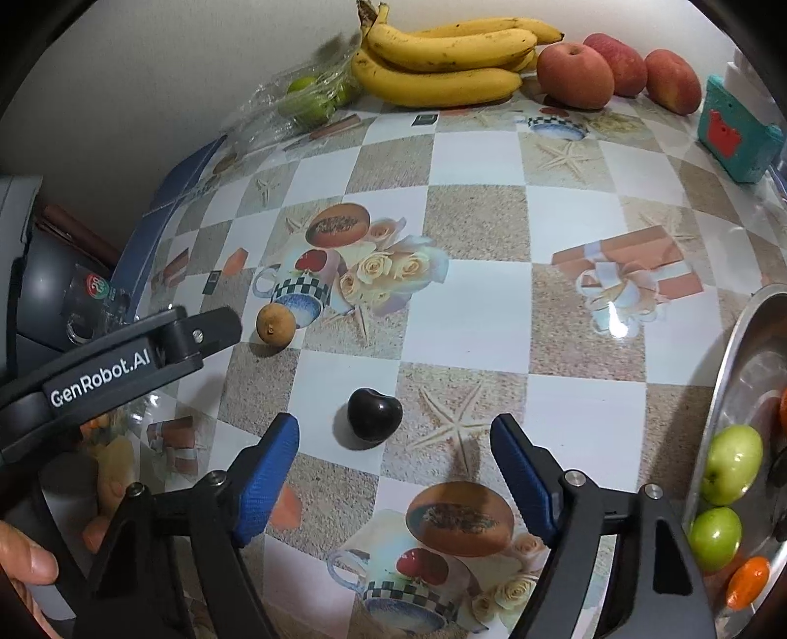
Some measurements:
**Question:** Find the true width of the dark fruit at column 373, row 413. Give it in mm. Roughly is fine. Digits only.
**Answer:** 25

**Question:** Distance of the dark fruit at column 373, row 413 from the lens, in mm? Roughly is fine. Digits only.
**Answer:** 134

